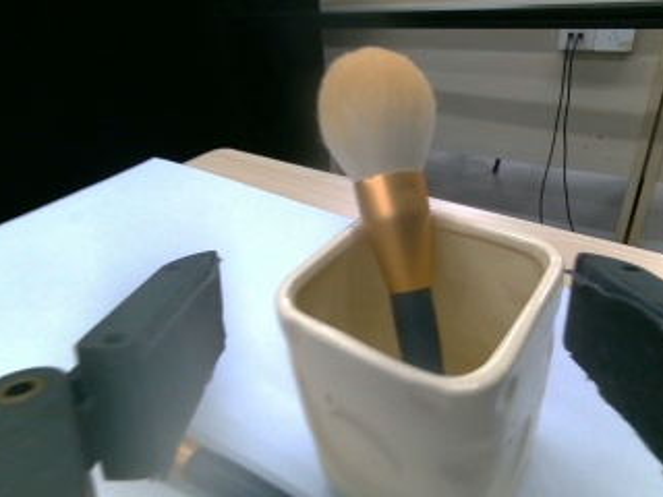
What distance separates the cup at (413, 415) from the camera, in millimeters? Tell me briefly.
Close to 125 millimeters.
Find the distance between the surface at (481, 322) and the camera. In millimeters, please. Tell me briefly.
Looks like 191 millimeters.
Along the viewing direction, how far away is the surface at (143, 359), in millimeters? Tell me briefly.
That's 67 millimeters.
Depth of the brush at (380, 114) from the viewer, in millimeters? Tell me briefly.
Maybe 161 millimeters.
